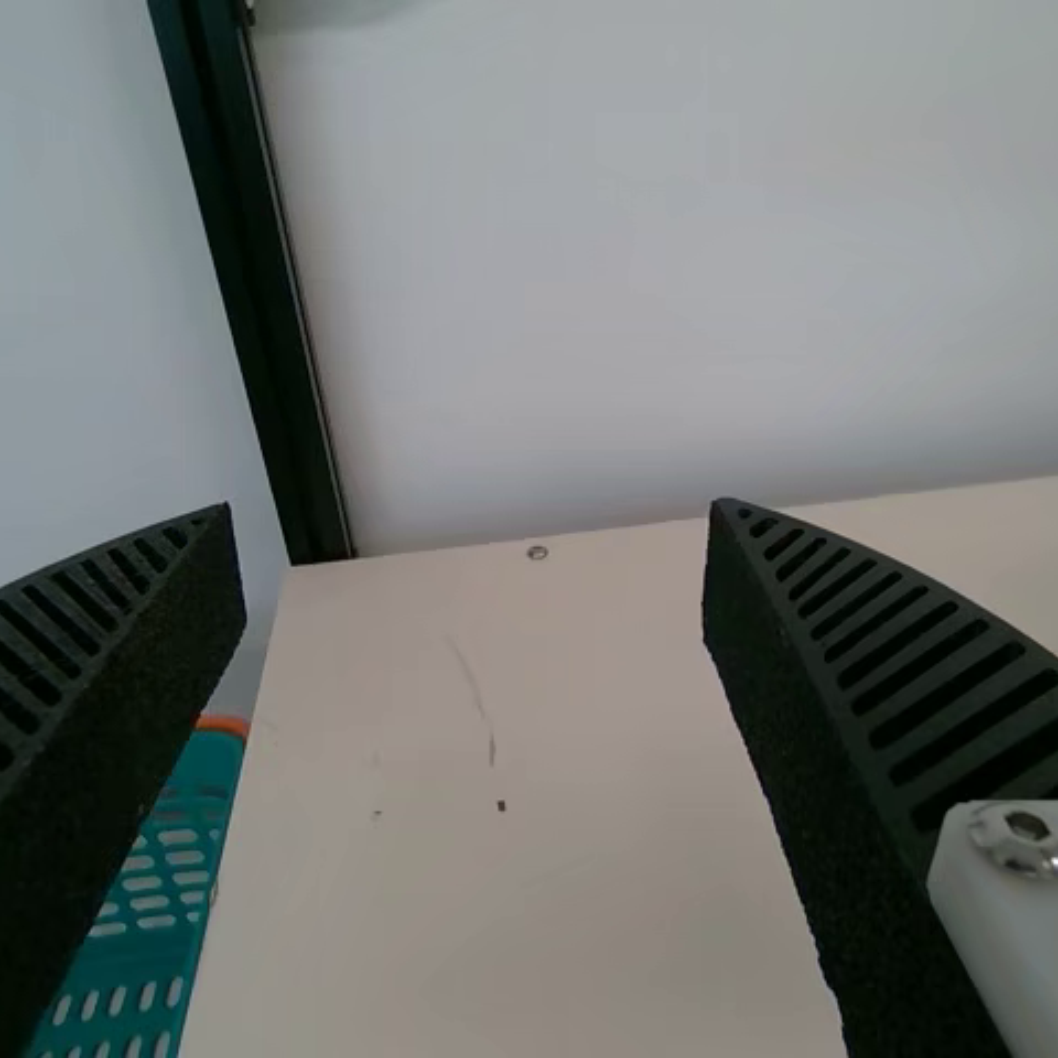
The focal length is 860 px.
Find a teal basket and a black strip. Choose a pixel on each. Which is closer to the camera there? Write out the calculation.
Teal basket: at (120, 1001), depth ≈ 57.0 cm
Black strip: at (208, 60), depth ≈ 44.0 cm
Depths: 44.0 < 57.0
Closer to the camera: black strip
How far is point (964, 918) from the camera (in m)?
0.06
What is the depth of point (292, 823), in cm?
40.0
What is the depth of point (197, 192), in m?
0.46
